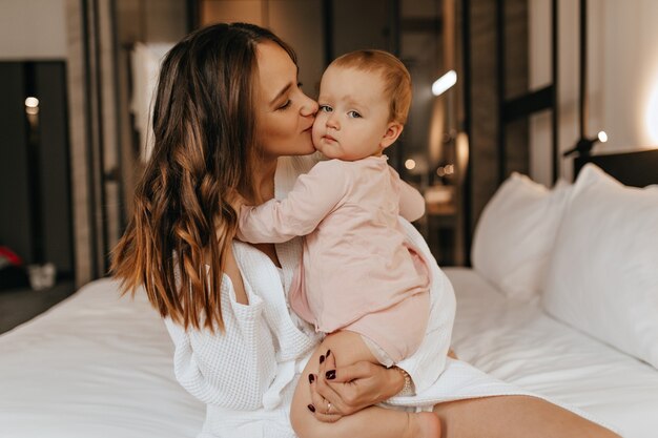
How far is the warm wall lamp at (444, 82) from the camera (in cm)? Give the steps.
Edges: (432, 92), (457, 73)
Actual size ≈ 20.3 cm
Size in pixels = √((457 - 432)² + (92 - 73)²) = 31 px
Focal length ≈ 610 px
Depth = focal length × actual size / size in pixels = 610 × 20.3 / 31 = 399.5 cm
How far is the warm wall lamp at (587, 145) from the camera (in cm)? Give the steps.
Edges: (566, 157), (602, 130)
Actual size ≈ 16.6 cm
Size in pixels = √((602 - 566)² + (157 - 130)²) = 45 px
Depth = focal length × actual size / size in pixels = 610 × 16.6 / 45 = 225.0 cm
